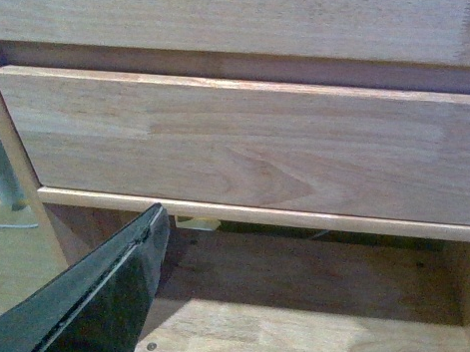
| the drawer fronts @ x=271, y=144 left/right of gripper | Left |
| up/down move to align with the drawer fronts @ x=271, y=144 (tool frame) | Down: 9.7 cm |
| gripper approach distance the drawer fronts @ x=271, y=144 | 20.1 cm |
